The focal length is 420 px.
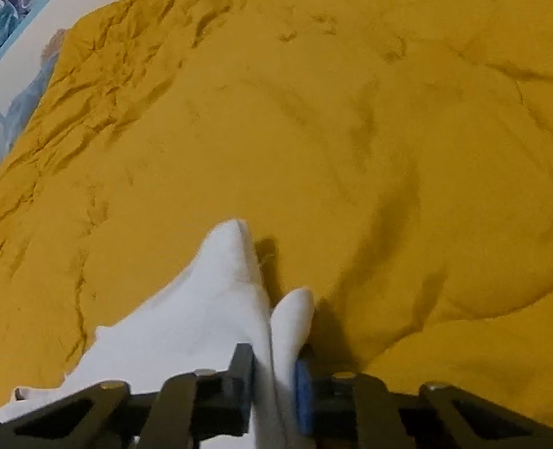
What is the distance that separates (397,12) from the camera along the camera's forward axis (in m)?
0.292

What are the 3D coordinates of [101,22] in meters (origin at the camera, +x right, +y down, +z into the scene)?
(-0.528, -0.625, 1.113)

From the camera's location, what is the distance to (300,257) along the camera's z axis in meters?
0.187

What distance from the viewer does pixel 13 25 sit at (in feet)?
4.665

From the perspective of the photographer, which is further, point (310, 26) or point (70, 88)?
point (70, 88)

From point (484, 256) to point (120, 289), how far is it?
9.85 inches

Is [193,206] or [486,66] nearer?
[486,66]

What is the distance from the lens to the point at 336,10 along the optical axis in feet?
1.219

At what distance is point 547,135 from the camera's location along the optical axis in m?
0.144

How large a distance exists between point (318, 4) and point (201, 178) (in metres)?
0.254

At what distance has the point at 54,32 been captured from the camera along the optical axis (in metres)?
1.471

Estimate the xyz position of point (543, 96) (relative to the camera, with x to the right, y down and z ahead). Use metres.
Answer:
(0.119, -0.060, 0.156)

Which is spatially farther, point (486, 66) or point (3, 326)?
point (3, 326)

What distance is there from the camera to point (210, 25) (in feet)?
2.289

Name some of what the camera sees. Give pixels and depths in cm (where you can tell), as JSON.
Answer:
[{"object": "white garment", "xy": [223, 304]}, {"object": "yellow cover", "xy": [394, 127], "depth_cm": 20.2}]

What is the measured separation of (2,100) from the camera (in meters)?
1.604

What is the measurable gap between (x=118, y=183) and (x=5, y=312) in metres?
0.270

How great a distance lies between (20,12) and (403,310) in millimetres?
1932
